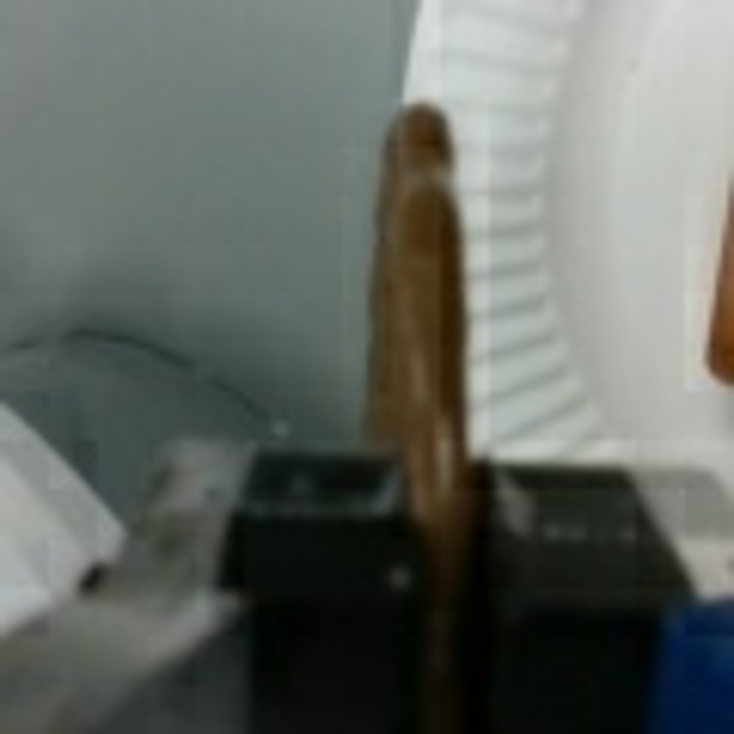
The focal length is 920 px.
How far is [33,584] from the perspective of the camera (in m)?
0.16

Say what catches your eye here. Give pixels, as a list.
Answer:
- patty (418, 308)

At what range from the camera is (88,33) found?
0.25 metres

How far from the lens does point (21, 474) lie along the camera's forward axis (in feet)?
0.55

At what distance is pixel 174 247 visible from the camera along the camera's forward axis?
25.6 centimetres

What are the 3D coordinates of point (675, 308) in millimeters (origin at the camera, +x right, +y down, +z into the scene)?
(56, -18, 188)

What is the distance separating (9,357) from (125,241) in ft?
0.20

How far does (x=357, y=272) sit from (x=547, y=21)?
0.07 metres

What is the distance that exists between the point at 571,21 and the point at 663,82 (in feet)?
0.07

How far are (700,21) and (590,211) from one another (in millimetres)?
39

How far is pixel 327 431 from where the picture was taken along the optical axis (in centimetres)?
24.4

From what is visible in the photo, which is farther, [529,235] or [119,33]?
[119,33]

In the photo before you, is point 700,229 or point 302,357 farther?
point 302,357

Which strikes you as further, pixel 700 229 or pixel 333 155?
pixel 333 155

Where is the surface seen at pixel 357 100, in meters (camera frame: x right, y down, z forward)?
(-0.009, -0.070, 0.221)

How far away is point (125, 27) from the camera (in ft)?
0.80

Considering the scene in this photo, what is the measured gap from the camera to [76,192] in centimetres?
26.6

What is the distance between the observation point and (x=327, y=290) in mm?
236
